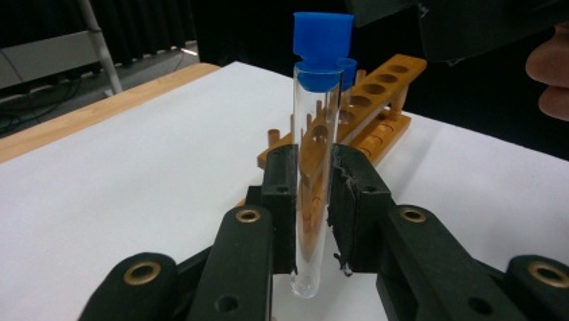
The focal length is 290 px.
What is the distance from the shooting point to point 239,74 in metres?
0.493

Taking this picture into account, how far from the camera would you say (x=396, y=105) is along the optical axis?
34.5 centimetres

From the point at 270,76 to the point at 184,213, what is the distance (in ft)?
0.997

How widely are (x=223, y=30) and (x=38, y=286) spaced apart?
1328 millimetres

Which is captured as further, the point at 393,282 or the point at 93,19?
the point at 93,19

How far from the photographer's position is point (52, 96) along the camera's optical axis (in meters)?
1.725

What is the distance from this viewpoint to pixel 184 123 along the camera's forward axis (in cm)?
37.3

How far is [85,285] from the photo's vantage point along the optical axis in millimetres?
206

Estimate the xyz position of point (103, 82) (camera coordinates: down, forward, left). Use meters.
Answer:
(-0.499, 1.877, 1.163)

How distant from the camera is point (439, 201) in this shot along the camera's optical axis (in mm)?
274

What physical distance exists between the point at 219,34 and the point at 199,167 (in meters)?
1.227

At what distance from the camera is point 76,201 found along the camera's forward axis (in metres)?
0.268

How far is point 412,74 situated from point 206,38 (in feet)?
4.256

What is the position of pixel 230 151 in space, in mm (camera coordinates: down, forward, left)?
(-10, 330, 60)

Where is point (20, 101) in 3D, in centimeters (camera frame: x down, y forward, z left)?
(-33.6, 166.7, 150.4)

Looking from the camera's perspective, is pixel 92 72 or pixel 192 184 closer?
pixel 192 184

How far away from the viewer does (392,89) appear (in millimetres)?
264

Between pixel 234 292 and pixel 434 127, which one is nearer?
pixel 234 292

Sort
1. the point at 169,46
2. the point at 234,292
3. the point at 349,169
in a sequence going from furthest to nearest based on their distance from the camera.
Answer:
the point at 169,46 → the point at 349,169 → the point at 234,292

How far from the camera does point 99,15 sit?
183.3 cm

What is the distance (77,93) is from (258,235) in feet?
7.042

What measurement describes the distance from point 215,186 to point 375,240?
0.744ft

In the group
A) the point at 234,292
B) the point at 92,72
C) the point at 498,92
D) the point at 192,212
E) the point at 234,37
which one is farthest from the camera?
the point at 92,72
